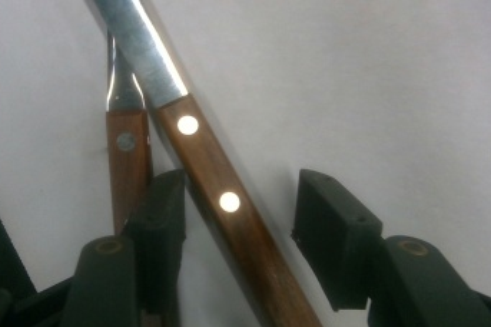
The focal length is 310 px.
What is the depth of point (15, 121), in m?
0.108
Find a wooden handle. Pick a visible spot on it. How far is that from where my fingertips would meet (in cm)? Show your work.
Where the fingertips would meet: at (237, 190), depth ≈ 11.2 cm
Wooden handle: at (292, 321), depth ≈ 10.1 cm
Ahead = object depth - fingertip depth = 10.1 - 11.2 = -1.1 cm
Right of the fingertips ≈ 1.7 cm
Down from the fingertips ≈ 4.2 cm
Distance = √(ahead² + right² + down²) = √((-1.1)² + 1.7² + 4.2²) = 4.7 cm
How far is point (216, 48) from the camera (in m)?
0.111
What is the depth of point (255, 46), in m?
0.112
